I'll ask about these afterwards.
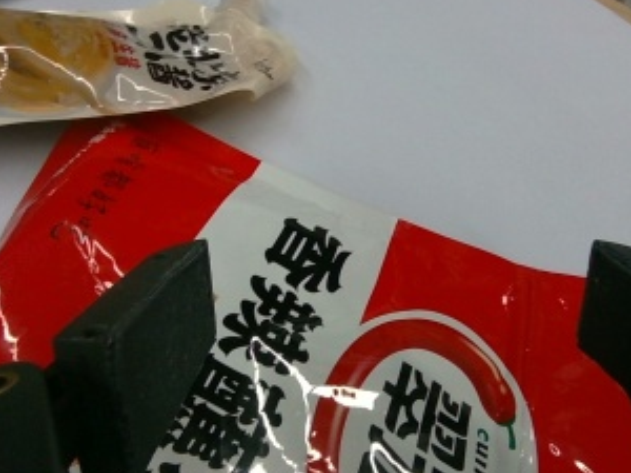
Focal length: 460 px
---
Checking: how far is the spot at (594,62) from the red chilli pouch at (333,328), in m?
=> roughly 0.269 m
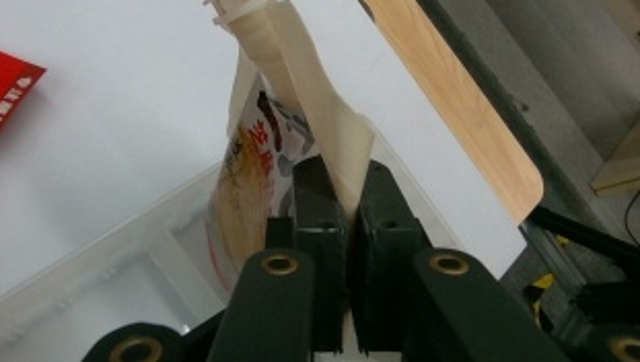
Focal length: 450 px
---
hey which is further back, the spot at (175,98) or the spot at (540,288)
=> the spot at (540,288)
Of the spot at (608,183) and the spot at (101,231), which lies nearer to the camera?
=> the spot at (101,231)
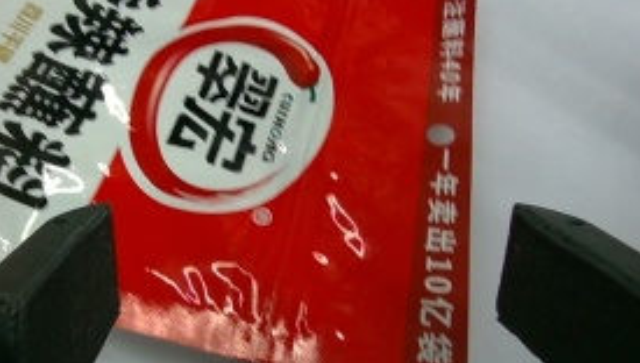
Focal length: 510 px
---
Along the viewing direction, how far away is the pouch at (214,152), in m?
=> roughly 0.149 m
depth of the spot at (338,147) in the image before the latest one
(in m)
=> roughly 0.091 m
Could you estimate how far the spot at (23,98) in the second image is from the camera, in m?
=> roughly 0.251 m
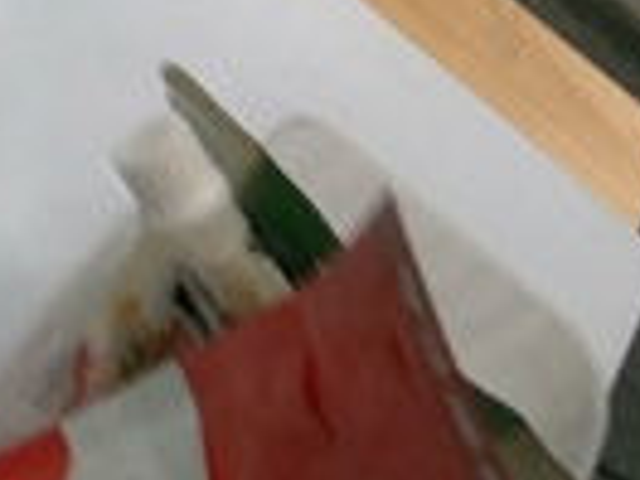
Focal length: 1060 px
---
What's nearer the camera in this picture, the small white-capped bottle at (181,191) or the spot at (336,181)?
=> the small white-capped bottle at (181,191)
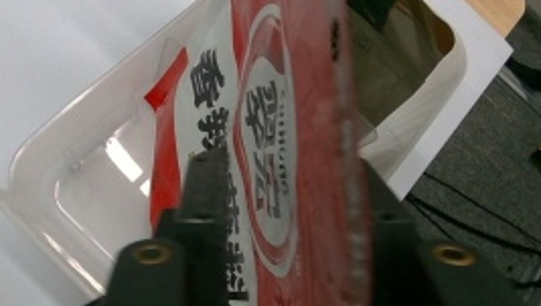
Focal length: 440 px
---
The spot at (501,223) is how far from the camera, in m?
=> roughly 1.125 m
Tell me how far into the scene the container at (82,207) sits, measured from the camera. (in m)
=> roughly 0.257 m
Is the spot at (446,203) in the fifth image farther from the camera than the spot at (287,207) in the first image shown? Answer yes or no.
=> yes
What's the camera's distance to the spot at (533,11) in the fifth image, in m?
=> roughly 1.349 m
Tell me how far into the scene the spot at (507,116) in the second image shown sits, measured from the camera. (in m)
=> roughly 1.373 m
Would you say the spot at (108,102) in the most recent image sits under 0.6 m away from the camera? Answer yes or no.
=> yes
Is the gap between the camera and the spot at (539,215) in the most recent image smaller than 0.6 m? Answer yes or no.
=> no
